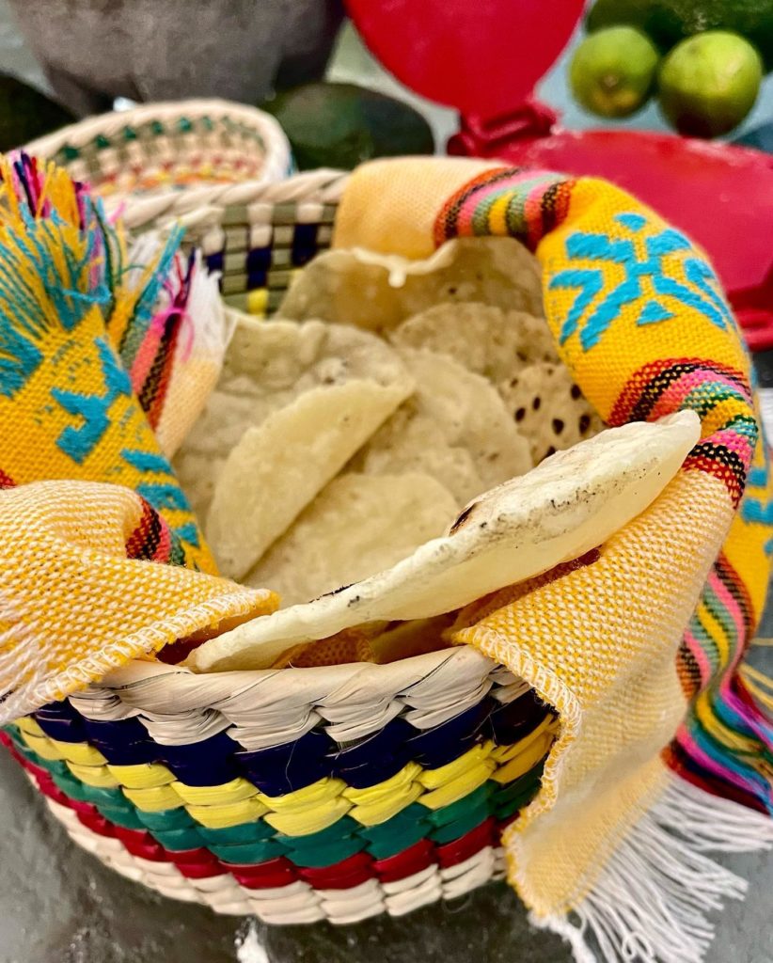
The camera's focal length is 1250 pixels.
* **the white corn tortilla near (x=487, y=543) len:** 14.1 centimetres.
* **the woven basket near (x=172, y=158) len:** 13.1 centimetres.
* **farther from lens, the white corn tortilla near (x=487, y=543) or the green lime near (x=709, y=83):** The green lime.
* **the green lime near (x=709, y=83) span across:** 4.8 centimetres.
* **distance from camera to the woven basket near (x=172, y=158):** 65.0 centimetres.
